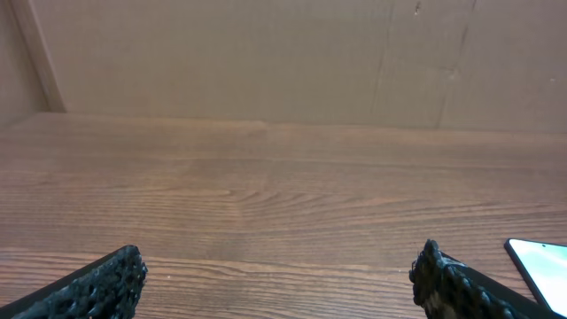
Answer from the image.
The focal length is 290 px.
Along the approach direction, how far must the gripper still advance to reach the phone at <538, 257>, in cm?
15.8 cm.
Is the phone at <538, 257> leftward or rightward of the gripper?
Right.
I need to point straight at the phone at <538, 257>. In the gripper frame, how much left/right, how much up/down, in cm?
27.3 cm right, 15.6 cm down.
